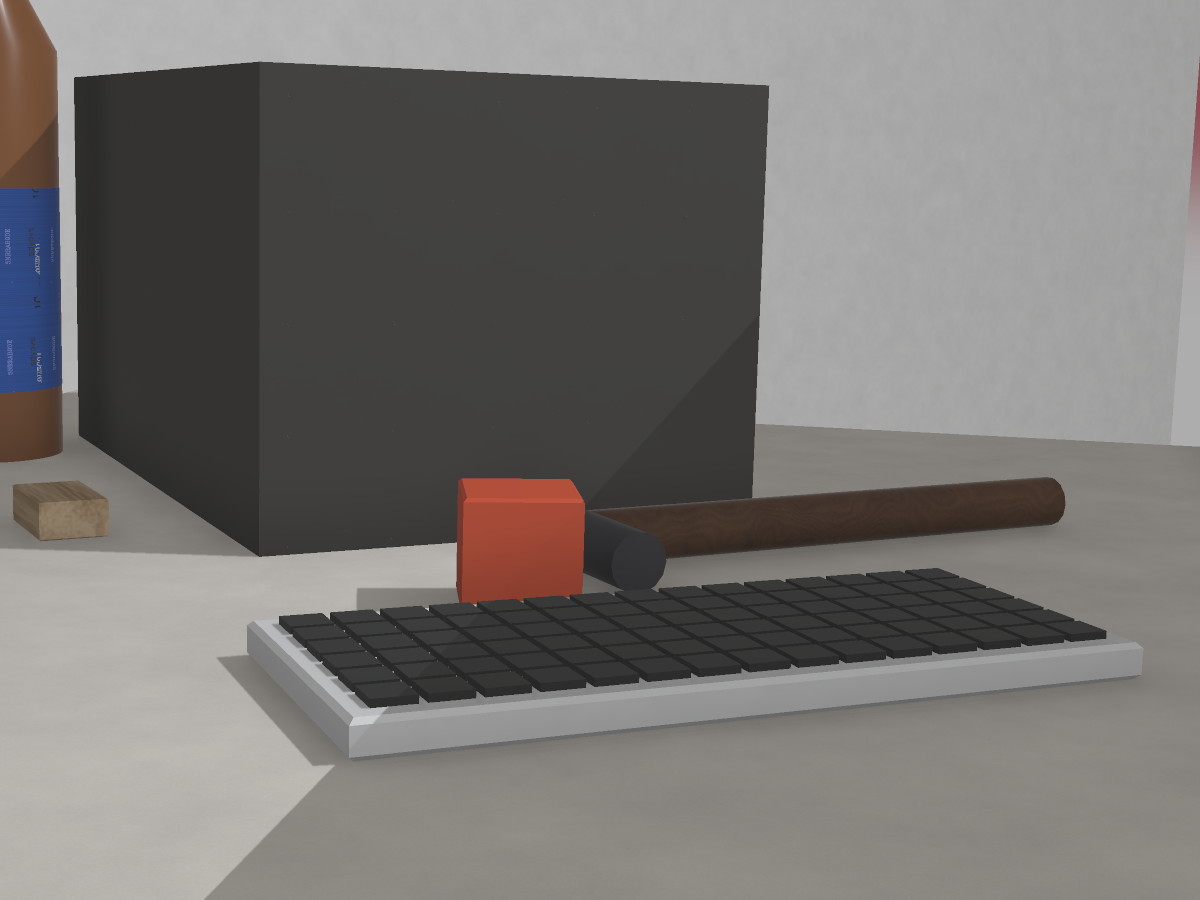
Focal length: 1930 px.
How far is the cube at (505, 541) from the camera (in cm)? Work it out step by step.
True size ~ 5.0 cm
Endpoints: (457, 541), (583, 542)
Size in the image = sqrt((583 - 457)**2 + (542 - 541)**2) = 126 px
Distance = focal length * true size / size in the image = 1930 * 5.0 / 126 = 76.6 cm
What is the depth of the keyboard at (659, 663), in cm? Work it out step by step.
True size ~ 29.9 cm
Endpoints: (285, 691), (1106, 631)
Size in the image = sqrt((1106 - 285)**2 + (691 - 631)**2) = 823 px
Distance = focal length * true size / size in the image = 1930 * 29.9 / 823 = 70.1 cm
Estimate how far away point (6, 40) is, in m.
1.07
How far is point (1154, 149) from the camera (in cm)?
580.3
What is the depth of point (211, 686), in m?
0.67
